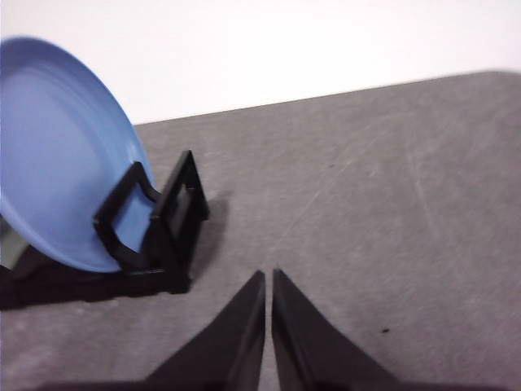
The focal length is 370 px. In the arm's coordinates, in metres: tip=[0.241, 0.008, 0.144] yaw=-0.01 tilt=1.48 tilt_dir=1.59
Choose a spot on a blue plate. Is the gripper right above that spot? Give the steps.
Blue plate: at (61, 155)
Going straight down, the gripper lands: below the image
Error right in the image ≈ -0.180 m
Error up in the image ≈ 0.200 m
Image right, in the arm's axes = (cos(yaw), sin(yaw)) = (cos(-0.01), sin(-0.01)) = (1.000, -0.010)
Image up, in the arm's axes = (-sin(yaw), cos(yaw)) = (0.010, 1.000)
Move = error right × image right + error up × image up = -0.180 × (1.000, -0.010) + 0.200 × (0.010, 1.000) = (-0.178, 0.202) m
New position = tip + move = (0.241, 0.008) + (-0.178, 0.202) = (0.063, 0.210) m
Length of the move = √((-0.178)² + 0.202²) = 0.269 m
Lined up (within 0.02 m)? 0.269 ≥ 0.02, so no
